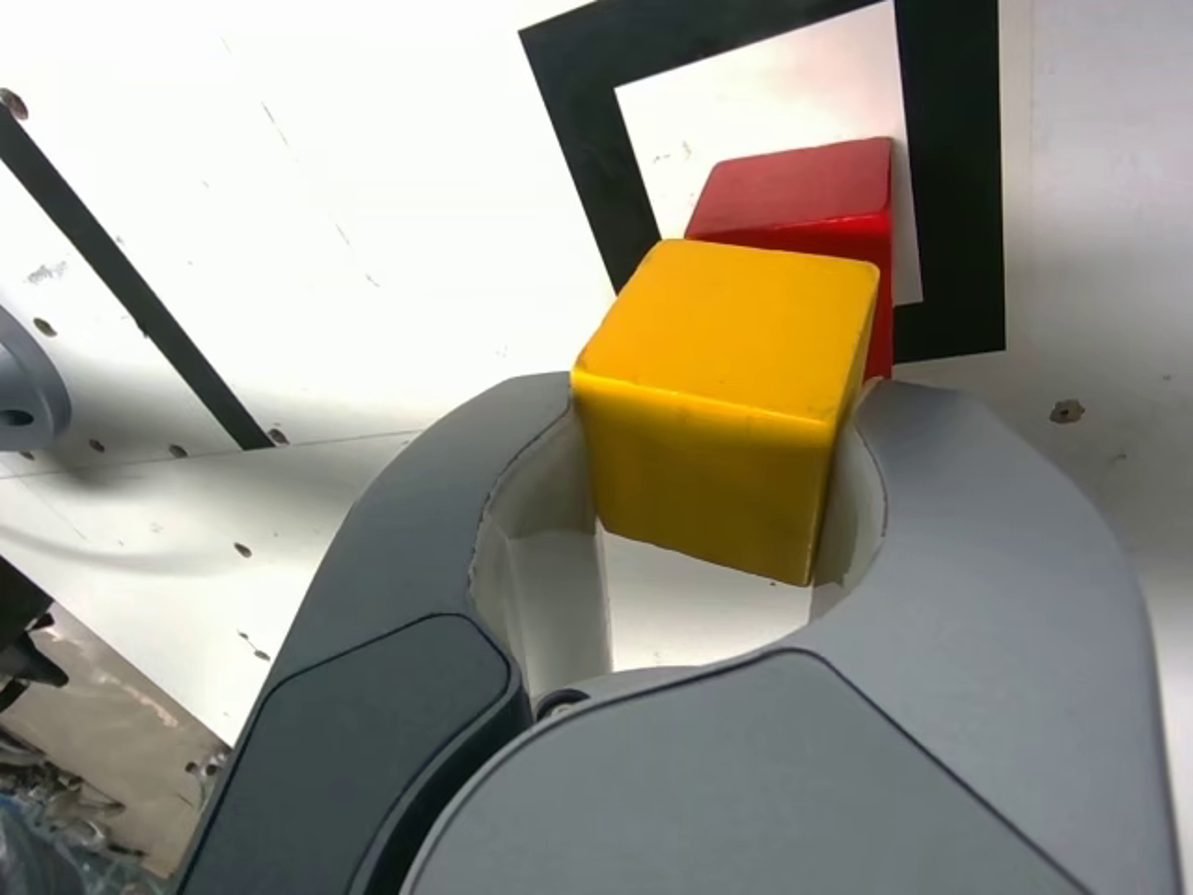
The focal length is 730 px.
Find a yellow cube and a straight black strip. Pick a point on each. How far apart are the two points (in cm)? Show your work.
Yellow cube: pixel (727, 399), depth ≈ 9.8 cm
Straight black strip: pixel (131, 288), depth ≈ 26.3 cm
Gap across the image ≈ 19.3 cm
Depth gap = 26.3 − 9.8 = 16.5 cm
Distance = √(gap across the image² + depth gap²) = √(19.3² + 16.5²) = 25.4 cm
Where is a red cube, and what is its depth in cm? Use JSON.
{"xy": [806, 204], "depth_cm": 14.4}
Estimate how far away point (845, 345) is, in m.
0.10
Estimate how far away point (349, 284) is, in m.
0.23
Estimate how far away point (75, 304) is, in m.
0.28
